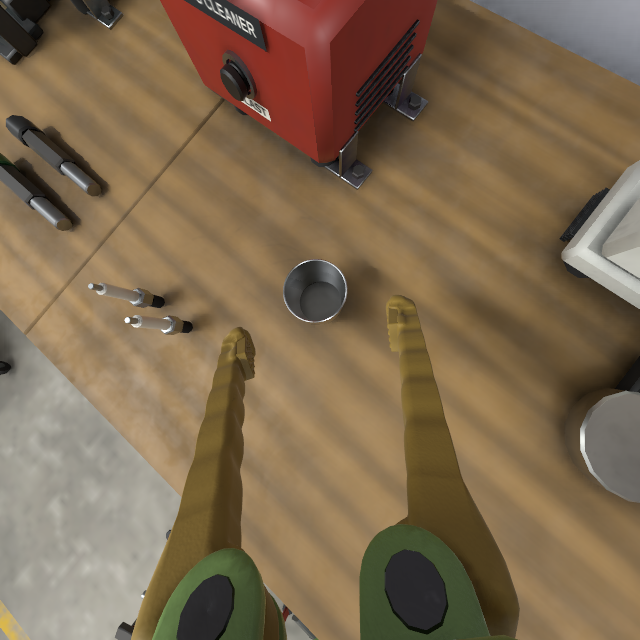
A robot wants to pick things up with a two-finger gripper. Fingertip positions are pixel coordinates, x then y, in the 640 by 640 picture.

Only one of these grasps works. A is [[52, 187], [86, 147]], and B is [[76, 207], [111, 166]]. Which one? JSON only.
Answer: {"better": "A", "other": "off_balance"}

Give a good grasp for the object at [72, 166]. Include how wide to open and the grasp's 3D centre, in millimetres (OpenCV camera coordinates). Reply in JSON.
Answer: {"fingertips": [[51, 174], [73, 148]], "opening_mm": 47, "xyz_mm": [-354, -218, 328]}

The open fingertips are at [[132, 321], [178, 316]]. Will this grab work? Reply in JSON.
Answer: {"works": true}

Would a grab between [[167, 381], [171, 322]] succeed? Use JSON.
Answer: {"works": false, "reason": "slips"}

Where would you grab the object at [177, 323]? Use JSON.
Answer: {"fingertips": [[153, 352], [160, 295]]}

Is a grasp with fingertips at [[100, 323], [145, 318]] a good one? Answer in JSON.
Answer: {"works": false, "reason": "misses"}

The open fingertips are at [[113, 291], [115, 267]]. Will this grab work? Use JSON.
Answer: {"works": false, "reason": "finger_hits_object"}

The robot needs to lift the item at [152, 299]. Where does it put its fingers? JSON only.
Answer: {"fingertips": [[107, 302], [138, 287]]}

